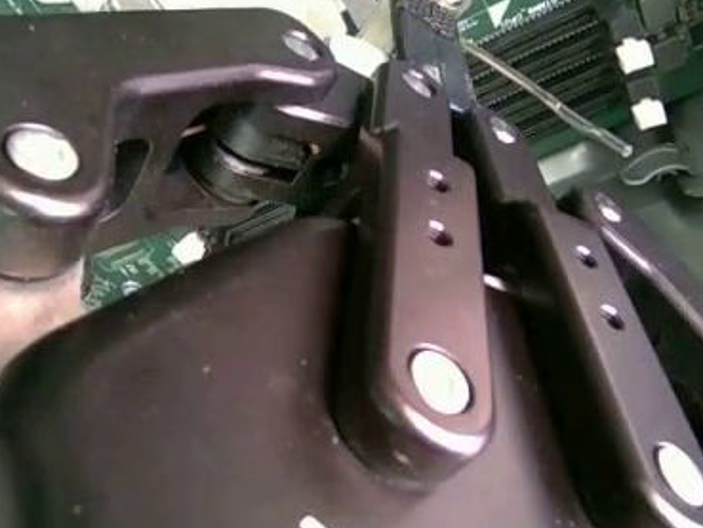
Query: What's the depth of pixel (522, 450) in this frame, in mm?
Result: Roughly 70 millimetres.
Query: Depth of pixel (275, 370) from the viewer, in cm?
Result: Roughly 6.4 centimetres.
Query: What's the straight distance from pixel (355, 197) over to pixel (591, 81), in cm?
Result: Roughly 15.0 centimetres.
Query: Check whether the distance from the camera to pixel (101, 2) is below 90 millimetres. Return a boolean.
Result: False
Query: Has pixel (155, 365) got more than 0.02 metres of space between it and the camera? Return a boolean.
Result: True
